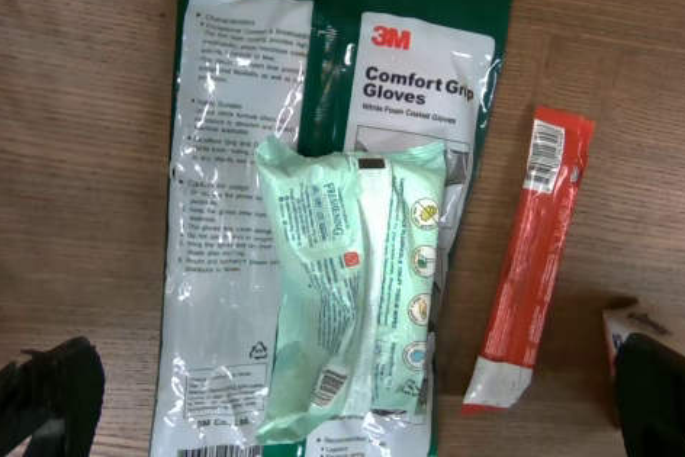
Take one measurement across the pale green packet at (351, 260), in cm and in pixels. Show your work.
Real span ≈ 10.8 cm
Endpoints: (351, 153), (351, 414)
Apparent span = 414 − 153 = 261 px
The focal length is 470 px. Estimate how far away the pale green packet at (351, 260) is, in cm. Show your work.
Distance = focal length × real span ÷ apparent span = 470 × 10.8 ÷ 261 = 19.4 cm
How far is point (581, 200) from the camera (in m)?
0.234
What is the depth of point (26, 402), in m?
0.062
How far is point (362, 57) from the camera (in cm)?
19.7
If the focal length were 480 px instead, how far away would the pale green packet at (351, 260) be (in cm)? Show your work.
Distance = focal length × real span ÷ apparent span = 480 × 10.8 ÷ 261 = 19.9 cm
